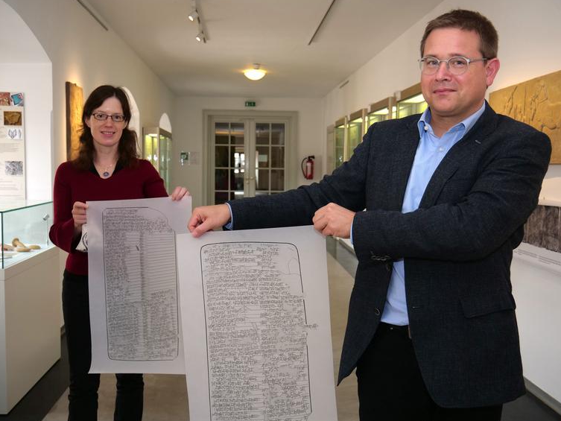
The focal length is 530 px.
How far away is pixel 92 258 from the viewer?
2030 millimetres

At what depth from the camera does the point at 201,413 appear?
153 cm

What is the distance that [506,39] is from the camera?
12.7 ft

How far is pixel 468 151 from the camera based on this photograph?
1.28 metres

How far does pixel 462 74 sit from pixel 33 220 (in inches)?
110

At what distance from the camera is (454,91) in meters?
1.29

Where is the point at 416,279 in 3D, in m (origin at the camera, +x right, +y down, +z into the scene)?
(0.33, 0.17, 1.29)

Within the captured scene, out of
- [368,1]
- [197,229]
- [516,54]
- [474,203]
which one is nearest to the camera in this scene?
[474,203]

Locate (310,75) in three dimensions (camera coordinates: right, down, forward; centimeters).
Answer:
(54, -245, 968)

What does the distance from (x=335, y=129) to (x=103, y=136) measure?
883 cm

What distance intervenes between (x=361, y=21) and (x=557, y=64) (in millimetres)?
3087

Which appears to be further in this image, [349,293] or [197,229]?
[349,293]

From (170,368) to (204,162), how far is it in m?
11.0

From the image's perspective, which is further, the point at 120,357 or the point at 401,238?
the point at 120,357

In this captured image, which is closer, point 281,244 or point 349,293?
point 281,244

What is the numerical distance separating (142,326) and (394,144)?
4.07 ft

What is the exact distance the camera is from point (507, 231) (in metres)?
1.21

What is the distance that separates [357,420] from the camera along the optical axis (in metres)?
2.96

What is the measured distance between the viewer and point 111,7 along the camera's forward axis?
5.48 m

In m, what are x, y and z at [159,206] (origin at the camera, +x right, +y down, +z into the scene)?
(-0.47, -0.01, 2.06)

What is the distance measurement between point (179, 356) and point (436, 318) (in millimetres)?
1161

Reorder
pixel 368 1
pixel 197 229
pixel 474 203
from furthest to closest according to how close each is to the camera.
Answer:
1. pixel 368 1
2. pixel 197 229
3. pixel 474 203

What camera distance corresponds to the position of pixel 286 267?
156 centimetres
